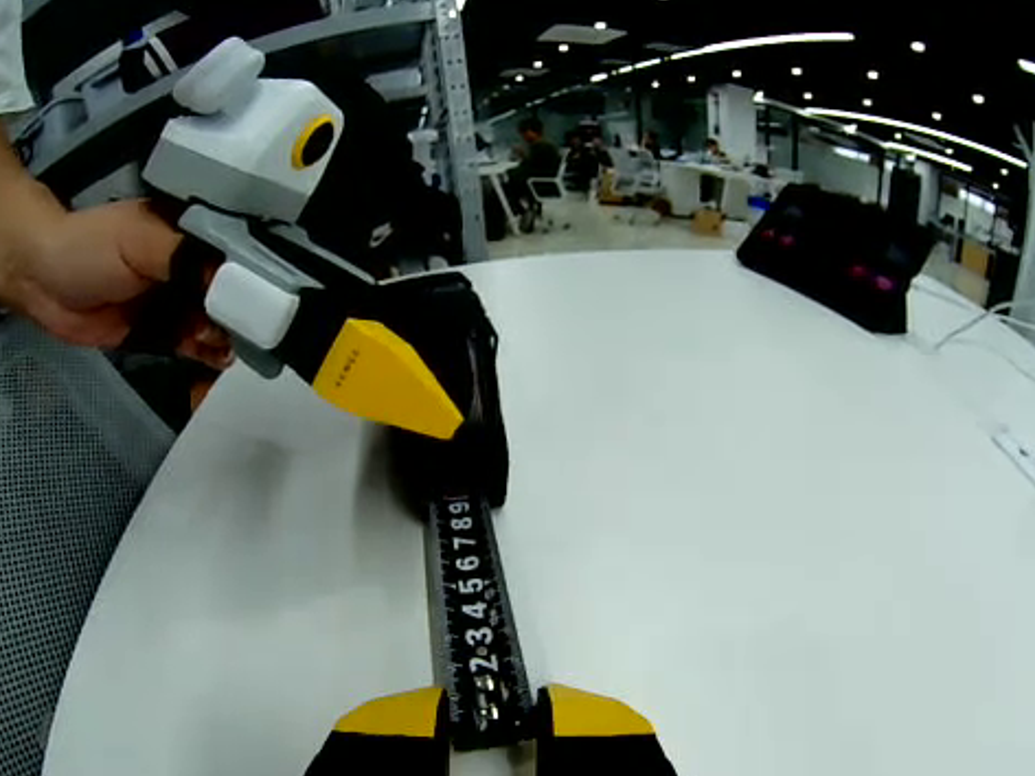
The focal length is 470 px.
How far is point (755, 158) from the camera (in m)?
4.100
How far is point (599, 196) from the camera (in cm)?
443.8
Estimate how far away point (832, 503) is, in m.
0.172
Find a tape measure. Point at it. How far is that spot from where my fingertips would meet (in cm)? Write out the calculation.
Where the fingertips would meet: pixel (510, 667), depth ≈ 12.5 cm
Tape measure: pixel (481, 671), depth ≈ 11.2 cm
Ahead = object depth - fingertip depth = 11.2 - 12.5 = -1.3 cm
Right of the fingertips ≈ -0.8 cm
Down from the fingertips ≈ -0.5 cm
Straight-line distance = √(ahead² + right² + down²) = √((-1.3)² + (-0.8)² + (-0.5)²) = 1.6 cm
